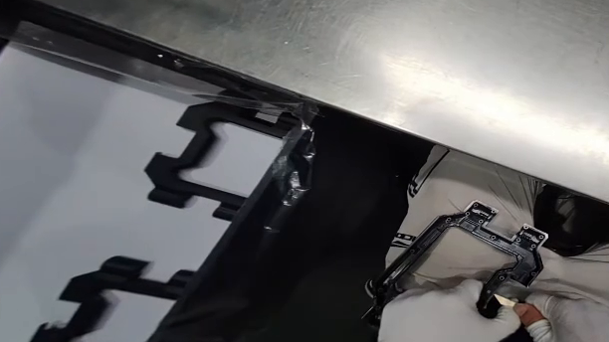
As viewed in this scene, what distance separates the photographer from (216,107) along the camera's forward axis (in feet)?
1.770

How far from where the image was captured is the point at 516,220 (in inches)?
13.88

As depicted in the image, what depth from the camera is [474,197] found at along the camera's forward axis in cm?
34.7

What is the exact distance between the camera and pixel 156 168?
580mm

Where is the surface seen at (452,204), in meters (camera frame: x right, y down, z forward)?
(0.131, 0.048, 0.362)

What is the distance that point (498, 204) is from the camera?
13.57 inches

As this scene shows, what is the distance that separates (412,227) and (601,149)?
0.274 metres

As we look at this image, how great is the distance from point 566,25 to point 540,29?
22 mm

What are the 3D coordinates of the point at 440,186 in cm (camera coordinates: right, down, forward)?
(12.3, 2.2, 37.9)

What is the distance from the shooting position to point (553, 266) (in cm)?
31.7

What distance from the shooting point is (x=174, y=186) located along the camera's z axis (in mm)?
578

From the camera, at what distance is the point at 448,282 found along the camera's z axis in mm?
362

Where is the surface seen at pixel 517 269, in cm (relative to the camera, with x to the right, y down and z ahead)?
(18.5, 14.2, 30.4)

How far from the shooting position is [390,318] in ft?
1.045
